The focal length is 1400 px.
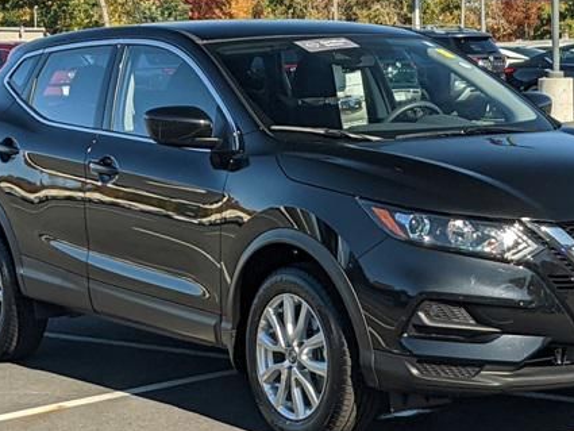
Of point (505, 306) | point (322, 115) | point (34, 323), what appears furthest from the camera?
point (34, 323)

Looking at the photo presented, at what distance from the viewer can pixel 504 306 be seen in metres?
5.15

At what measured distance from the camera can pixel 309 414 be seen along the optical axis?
566 centimetres

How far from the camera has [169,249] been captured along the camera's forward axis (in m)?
6.37

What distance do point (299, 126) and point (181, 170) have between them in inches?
22.7

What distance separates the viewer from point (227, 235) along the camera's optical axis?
6.02 meters

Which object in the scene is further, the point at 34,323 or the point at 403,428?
the point at 34,323

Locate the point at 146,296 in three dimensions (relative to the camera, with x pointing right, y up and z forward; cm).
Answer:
(-65, -38, 655)

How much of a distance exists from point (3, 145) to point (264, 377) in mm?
2491

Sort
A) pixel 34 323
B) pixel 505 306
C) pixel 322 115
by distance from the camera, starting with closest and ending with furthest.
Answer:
1. pixel 505 306
2. pixel 322 115
3. pixel 34 323

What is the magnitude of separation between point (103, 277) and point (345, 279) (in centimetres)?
182

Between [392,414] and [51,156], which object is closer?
[392,414]

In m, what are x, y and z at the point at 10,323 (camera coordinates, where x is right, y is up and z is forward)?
(-1.49, -0.58, 7.57)

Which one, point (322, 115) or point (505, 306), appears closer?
point (505, 306)

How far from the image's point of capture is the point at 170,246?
20.8 feet

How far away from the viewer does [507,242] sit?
5.18 metres

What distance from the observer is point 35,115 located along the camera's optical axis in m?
7.53

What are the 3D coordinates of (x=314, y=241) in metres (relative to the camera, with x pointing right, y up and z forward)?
(0.11, -0.10, 5.55)

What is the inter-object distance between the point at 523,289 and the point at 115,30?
2932mm

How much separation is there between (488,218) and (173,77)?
2021 mm

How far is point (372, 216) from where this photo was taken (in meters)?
5.36

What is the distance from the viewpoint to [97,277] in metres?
6.87

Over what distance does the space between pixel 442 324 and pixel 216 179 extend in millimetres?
1388
